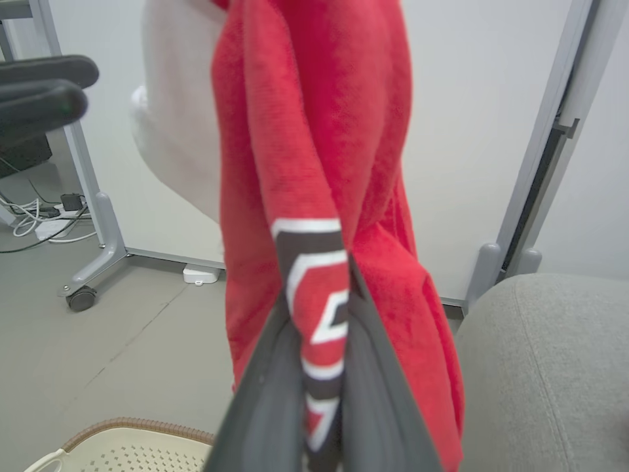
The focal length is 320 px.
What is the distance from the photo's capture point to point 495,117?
21.22 inches

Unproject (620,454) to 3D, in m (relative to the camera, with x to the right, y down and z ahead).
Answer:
(0.211, 0.151, 0.201)

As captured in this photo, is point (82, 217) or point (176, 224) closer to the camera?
point (176, 224)

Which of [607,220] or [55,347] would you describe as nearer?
[607,220]

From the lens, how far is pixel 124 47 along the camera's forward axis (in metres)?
0.641

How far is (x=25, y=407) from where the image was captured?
0.590 metres

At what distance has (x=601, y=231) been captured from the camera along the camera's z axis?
1.913 feet

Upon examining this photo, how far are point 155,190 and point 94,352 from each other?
386mm

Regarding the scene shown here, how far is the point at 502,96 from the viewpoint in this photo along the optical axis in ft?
1.706

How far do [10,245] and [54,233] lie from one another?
0.131 metres

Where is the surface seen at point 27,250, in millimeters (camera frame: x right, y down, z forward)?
(-927, 48, 1040)

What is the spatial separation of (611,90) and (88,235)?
4.699 feet

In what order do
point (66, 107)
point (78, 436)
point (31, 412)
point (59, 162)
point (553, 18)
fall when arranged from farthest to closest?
point (59, 162) > point (31, 412) > point (553, 18) > point (78, 436) > point (66, 107)

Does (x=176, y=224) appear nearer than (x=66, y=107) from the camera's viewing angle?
No

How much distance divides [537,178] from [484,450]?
494 millimetres

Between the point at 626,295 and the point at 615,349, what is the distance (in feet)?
0.360

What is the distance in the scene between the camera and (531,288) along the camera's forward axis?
1.250 ft

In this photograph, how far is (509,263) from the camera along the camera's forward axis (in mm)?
676

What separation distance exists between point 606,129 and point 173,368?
916mm

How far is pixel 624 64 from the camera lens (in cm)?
45.3

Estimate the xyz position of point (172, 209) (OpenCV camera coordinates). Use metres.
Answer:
(-0.354, -0.066, 0.813)

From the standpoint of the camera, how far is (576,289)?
36.0cm

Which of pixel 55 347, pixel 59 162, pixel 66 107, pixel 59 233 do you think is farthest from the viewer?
pixel 59 162
